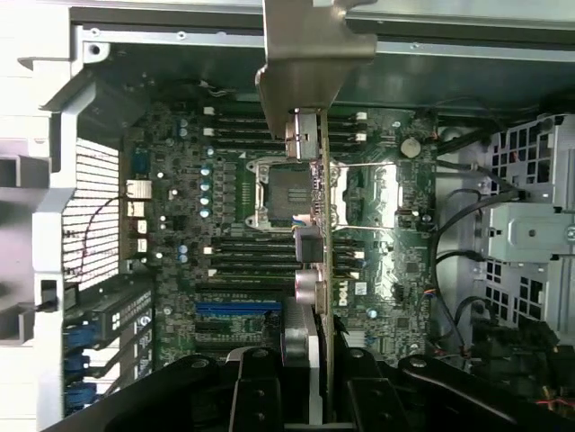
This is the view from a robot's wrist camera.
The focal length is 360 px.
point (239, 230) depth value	36cm
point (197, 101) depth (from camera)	35cm
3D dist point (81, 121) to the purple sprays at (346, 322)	Not visible
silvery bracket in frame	Yep
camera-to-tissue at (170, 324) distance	Not in frame
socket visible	Yep
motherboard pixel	(225, 225)
